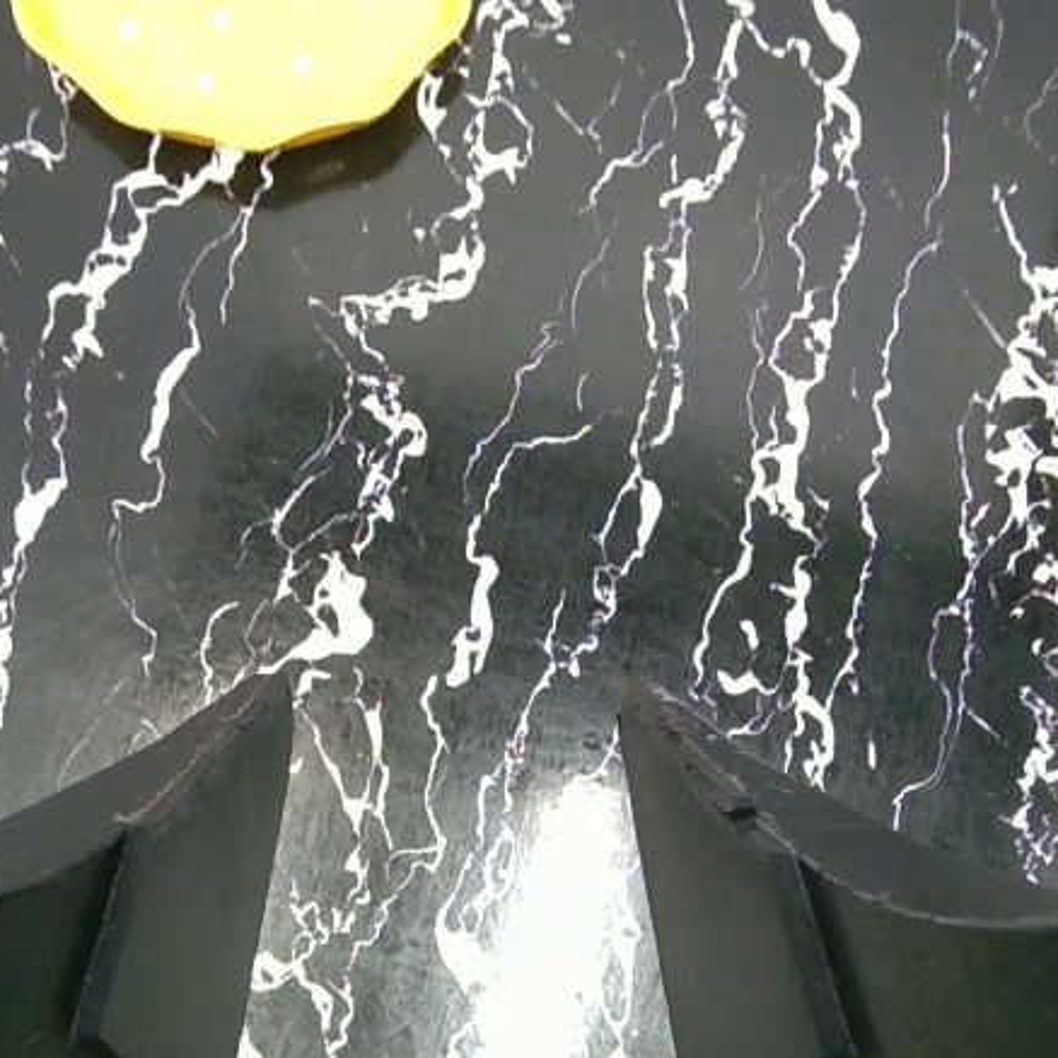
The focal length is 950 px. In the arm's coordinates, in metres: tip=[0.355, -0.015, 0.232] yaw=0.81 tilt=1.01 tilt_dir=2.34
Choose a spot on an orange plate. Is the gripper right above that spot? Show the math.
Orange plate: pixel (237, 49)
Where the gripper would land: (419, 715)
Error right in the picture ≈ -0.081 m
Error up in the picture ≈ 0.268 m
Picture right, in the arm's axes = (cos(yaw), sin(yaw)) = (cos(0.81), sin(0.81)) = (0.689, 0.724)
Picture up, in the arm's axes = (-sin(yaw), cos(yaw)) = (-0.724, 0.689)
Move = error right * picture right + error up * picture up = -0.081 * (0.689, 0.724) + 0.268 * (-0.724, 0.689) = (-0.250, 0.126) m
New position = tip + move = (0.355, -0.015) + (-0.250, 0.126) = (0.105, 0.111) m
Distance to move = sqrt((-0.250)^2 + 0.126^2) = 0.280 m
Lined up (within 0.02 m)? 0.280 >= 0.02, so no
